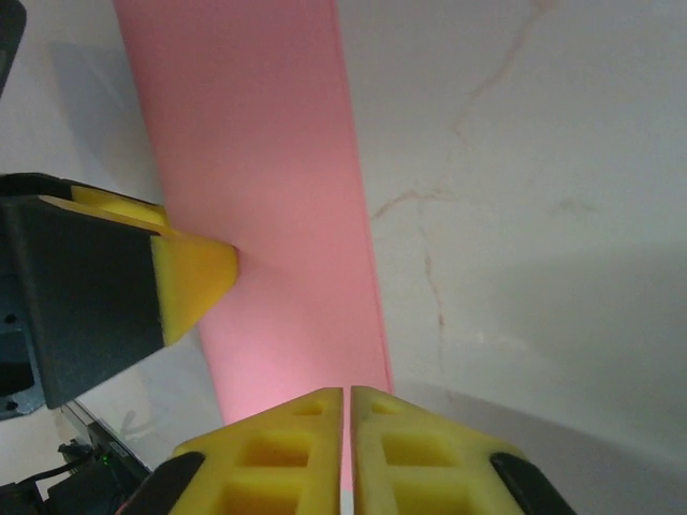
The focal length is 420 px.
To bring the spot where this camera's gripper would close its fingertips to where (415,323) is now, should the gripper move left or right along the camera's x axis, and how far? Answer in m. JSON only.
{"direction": "right", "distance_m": 0.020}

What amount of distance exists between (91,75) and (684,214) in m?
0.271

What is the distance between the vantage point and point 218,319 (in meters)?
0.203

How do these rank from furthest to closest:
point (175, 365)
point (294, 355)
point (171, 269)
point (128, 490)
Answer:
point (128, 490), point (175, 365), point (294, 355), point (171, 269)

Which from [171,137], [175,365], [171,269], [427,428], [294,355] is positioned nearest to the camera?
[427,428]

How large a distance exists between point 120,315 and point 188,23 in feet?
0.361

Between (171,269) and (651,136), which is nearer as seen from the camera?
(651,136)

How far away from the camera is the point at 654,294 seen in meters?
0.078

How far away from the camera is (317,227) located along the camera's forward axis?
0.138m

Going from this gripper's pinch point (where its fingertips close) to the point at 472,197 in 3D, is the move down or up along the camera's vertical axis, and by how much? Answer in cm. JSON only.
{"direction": "up", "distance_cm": 4.8}

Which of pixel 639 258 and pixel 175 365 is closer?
pixel 639 258

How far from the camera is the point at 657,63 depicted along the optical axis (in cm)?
7.0

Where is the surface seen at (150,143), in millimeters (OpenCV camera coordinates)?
(-92, -55, 202)

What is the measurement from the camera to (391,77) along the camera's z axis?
0.342 ft

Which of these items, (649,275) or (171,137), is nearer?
(649,275)

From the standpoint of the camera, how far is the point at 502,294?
0.326ft

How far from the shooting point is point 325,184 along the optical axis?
0.130 m

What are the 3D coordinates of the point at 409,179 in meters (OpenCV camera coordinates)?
(0.018, -0.020, 0.109)

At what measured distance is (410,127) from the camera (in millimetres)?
104

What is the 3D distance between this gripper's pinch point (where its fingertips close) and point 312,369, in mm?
68

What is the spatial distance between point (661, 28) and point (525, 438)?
0.091 metres

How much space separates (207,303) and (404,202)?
7.9cm

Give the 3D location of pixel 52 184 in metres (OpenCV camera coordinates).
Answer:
(-0.119, -0.030, 0.172)

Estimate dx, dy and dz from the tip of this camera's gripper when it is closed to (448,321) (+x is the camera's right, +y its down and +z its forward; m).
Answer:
(0.027, -0.017, 0.018)

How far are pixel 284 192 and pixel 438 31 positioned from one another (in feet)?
0.233

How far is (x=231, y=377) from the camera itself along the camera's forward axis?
211mm

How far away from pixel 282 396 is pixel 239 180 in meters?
0.092
